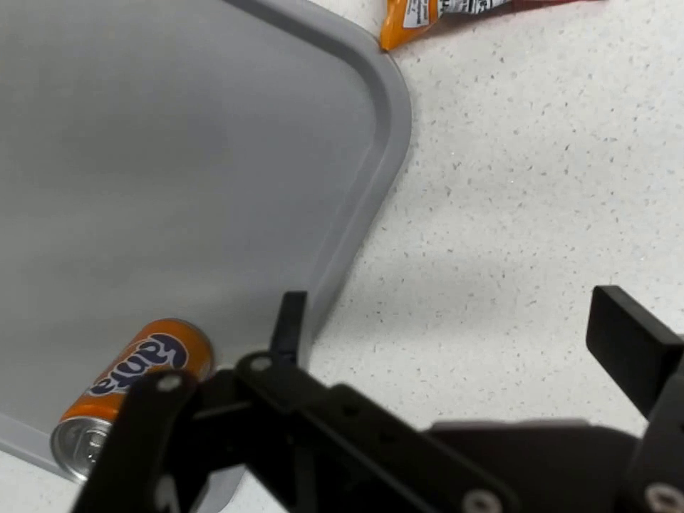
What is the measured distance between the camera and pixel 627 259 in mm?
312

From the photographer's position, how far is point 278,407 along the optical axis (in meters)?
0.10

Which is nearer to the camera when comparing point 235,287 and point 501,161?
point 501,161

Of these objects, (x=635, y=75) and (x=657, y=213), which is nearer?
(x=635, y=75)

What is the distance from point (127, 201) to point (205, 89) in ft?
0.31

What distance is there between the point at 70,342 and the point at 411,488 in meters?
0.39

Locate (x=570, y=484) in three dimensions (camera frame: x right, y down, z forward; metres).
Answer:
(0.035, 0.035, 0.079)

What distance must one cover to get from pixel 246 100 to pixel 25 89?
142 mm

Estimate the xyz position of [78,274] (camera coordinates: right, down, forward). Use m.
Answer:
(-0.187, 0.013, 0.374)

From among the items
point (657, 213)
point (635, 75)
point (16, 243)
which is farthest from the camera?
point (16, 243)

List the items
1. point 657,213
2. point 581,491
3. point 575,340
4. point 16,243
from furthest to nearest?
point 16,243 → point 575,340 → point 657,213 → point 581,491

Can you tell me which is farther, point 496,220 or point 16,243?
point 16,243

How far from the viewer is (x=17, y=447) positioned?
1.431 ft

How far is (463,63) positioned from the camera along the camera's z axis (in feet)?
0.93

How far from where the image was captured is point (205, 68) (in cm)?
30.3

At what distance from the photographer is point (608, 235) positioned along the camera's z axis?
30.8 centimetres

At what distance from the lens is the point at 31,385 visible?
0.42 meters

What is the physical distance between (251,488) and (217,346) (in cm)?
13.8

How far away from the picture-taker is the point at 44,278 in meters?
0.38

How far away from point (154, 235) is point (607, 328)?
28.9 centimetres

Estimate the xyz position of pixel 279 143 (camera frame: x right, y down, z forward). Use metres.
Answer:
(-0.038, -0.068, 0.314)

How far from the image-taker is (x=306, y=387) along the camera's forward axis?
0.331 feet

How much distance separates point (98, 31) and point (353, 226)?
187 millimetres
